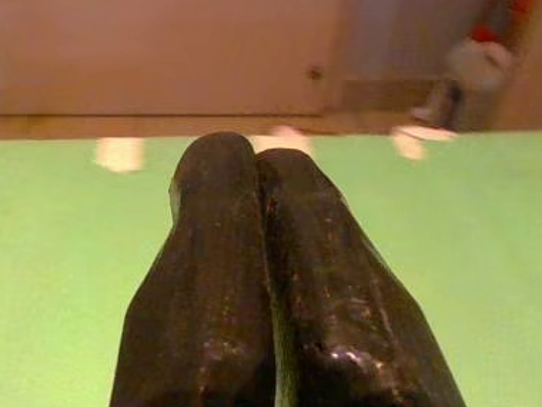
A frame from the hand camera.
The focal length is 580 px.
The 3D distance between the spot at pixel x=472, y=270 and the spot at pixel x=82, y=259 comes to 0.26 m.
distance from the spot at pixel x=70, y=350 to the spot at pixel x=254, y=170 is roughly 0.27 m
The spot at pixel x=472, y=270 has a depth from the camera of 0.39 m.
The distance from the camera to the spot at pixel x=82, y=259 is 0.37 m.
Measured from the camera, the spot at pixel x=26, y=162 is 0.44 m away.
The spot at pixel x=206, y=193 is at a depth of 0.08 m.
